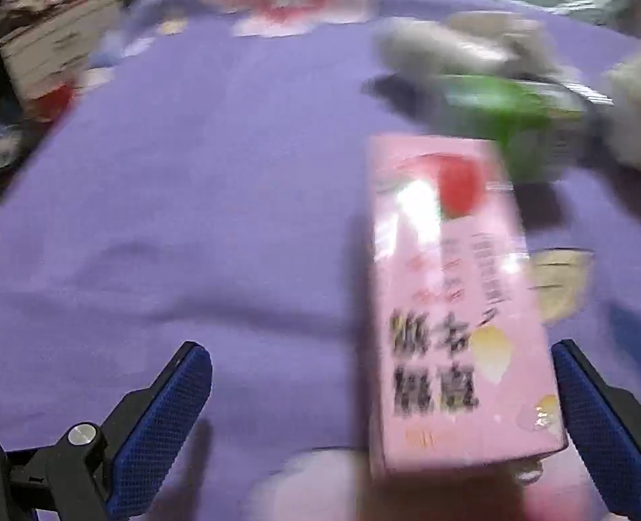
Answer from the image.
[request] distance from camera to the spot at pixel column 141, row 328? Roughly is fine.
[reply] 15 cm
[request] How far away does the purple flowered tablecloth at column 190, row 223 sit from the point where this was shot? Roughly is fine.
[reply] 19 cm
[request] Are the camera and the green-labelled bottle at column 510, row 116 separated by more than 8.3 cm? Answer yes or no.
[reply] yes
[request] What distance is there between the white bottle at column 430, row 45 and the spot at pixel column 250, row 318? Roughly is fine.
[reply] 18 cm
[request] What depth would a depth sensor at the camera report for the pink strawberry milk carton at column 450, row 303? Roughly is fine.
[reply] 11 cm
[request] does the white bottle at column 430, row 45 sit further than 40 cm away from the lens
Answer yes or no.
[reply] no
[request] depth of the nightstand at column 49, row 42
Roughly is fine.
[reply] 129 cm
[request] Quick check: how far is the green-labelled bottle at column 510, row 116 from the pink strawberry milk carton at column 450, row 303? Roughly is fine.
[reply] 11 cm
